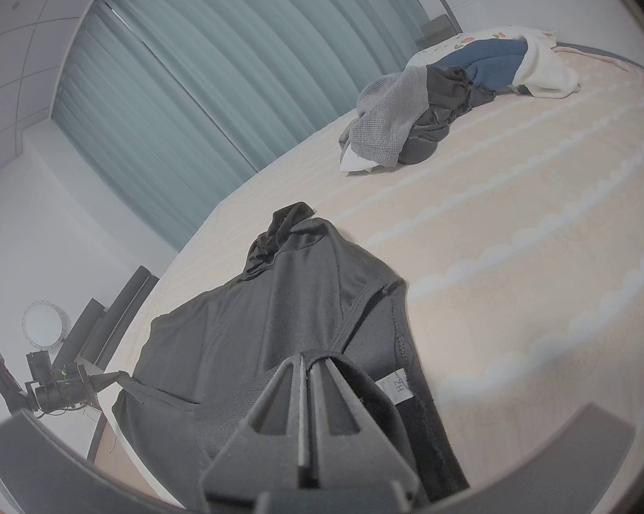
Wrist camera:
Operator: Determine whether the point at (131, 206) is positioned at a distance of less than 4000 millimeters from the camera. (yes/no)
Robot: Yes
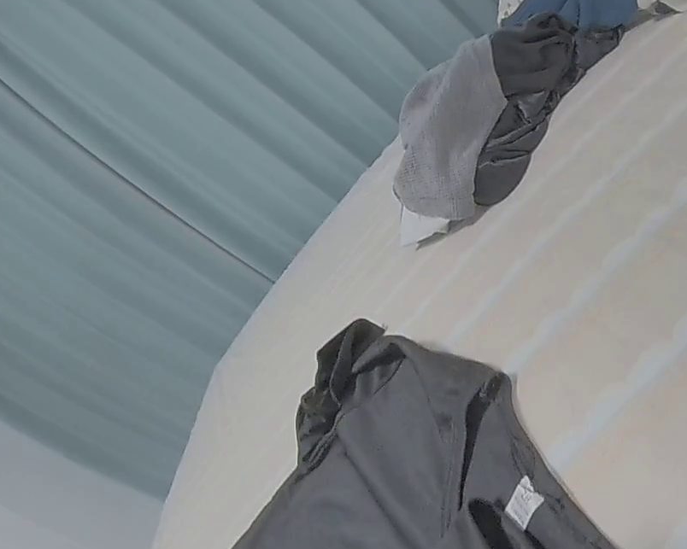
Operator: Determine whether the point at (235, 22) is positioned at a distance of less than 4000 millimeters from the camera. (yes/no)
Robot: Yes
